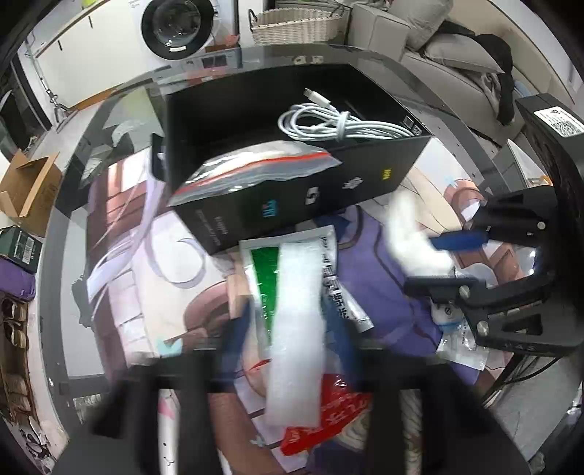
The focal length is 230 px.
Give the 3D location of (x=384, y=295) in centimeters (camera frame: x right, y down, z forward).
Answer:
(7.0, 3.9, 15.4)

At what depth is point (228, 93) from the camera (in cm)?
15.4

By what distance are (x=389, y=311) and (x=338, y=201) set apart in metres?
0.091

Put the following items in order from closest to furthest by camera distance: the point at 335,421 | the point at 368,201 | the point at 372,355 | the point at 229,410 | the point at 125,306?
the point at 372,355, the point at 335,421, the point at 229,410, the point at 125,306, the point at 368,201

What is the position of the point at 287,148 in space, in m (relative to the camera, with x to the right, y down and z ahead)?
(-0.002, -0.047, 0.105)

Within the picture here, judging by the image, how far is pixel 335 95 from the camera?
19.4cm

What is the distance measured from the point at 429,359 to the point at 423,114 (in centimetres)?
41.5

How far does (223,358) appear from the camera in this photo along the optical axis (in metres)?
0.071

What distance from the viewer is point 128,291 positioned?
0.142 m

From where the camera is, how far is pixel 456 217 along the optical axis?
0.187m

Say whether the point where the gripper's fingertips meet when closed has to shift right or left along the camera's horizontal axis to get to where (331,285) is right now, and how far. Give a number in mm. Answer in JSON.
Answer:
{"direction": "right", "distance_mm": 26}

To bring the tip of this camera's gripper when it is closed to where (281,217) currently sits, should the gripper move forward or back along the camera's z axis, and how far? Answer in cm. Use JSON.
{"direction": "forward", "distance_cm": 2.3}

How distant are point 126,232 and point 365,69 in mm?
523

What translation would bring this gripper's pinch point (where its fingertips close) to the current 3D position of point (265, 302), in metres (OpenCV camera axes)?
(-0.017, 0.004, 0.013)

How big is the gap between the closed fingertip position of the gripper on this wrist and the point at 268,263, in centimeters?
3.4

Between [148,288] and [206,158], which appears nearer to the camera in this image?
[148,288]

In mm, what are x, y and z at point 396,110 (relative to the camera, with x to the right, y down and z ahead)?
(86, -109, 146)

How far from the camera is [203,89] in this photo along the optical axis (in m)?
0.141

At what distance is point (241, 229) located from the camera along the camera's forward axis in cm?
14.6

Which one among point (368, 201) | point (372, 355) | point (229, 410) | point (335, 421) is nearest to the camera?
point (372, 355)

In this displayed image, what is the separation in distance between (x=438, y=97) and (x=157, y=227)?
52.2 cm

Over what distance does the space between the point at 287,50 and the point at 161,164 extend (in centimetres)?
51.1

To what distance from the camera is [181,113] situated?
14.7 cm

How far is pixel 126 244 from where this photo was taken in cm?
15.7

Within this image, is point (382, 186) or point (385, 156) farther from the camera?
point (382, 186)

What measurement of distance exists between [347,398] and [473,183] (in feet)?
0.935

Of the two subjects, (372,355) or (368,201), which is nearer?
(372,355)
